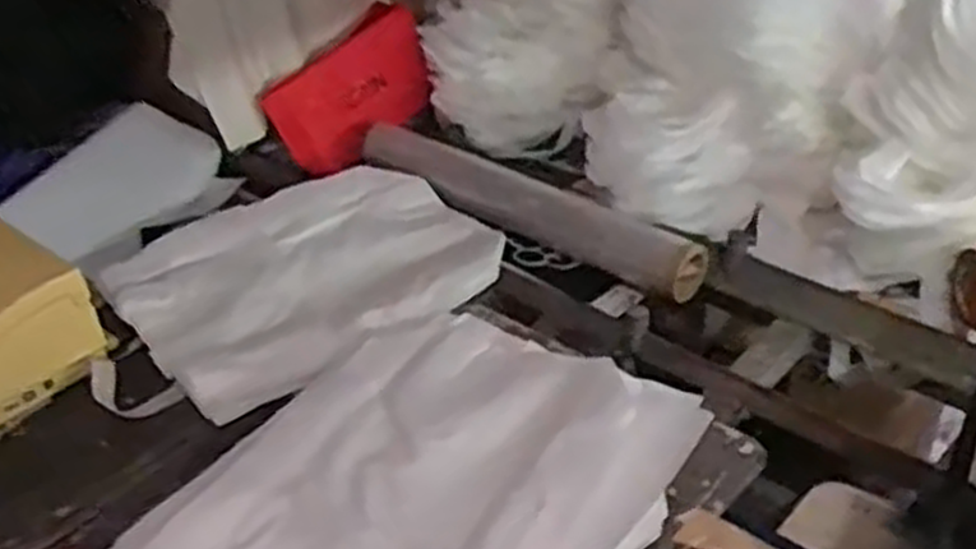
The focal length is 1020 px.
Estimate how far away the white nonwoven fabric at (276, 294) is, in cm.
115.4
